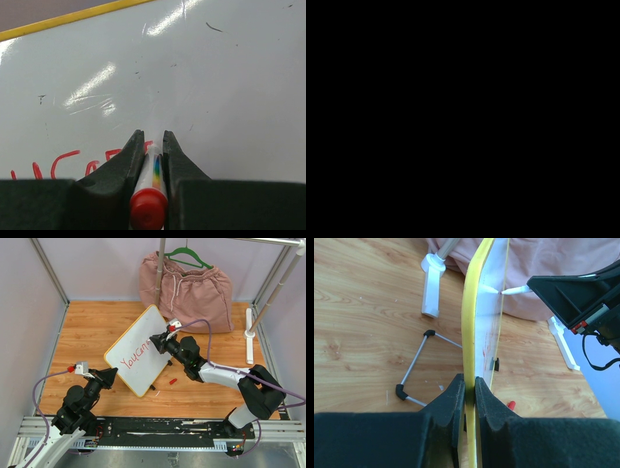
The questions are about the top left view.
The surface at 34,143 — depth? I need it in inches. It's 7.7 in away.
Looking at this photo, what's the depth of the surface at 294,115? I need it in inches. The surface at 294,115 sits about 7.7 in away.
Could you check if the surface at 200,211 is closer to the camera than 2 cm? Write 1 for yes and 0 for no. 0
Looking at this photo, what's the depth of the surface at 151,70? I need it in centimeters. The camera is 18.6 cm from the surface at 151,70.
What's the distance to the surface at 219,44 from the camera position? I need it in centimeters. 18.3 cm from the camera.
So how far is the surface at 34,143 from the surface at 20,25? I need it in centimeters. Around 51.7 cm.
